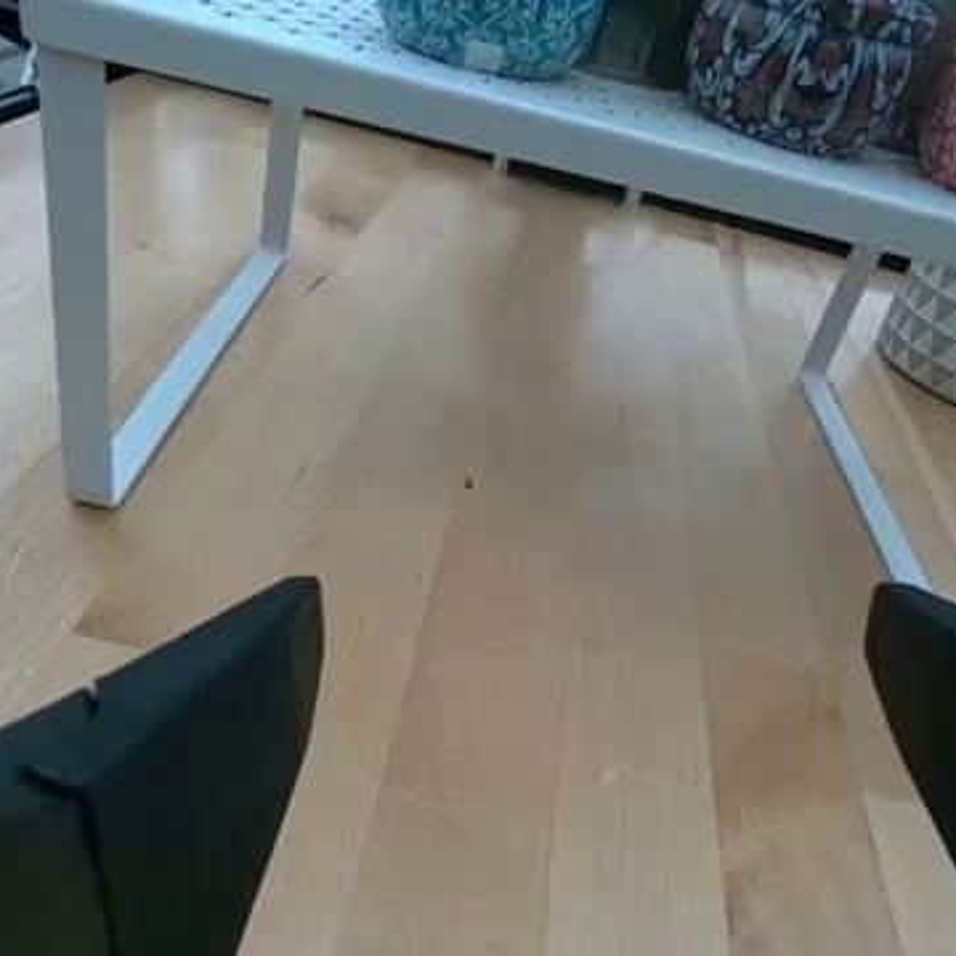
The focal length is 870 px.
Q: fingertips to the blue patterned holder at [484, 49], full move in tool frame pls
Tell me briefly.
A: You'd move 0.020 m left, 0.080 m up and 0.139 m forward.
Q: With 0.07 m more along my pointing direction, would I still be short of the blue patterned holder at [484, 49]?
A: yes
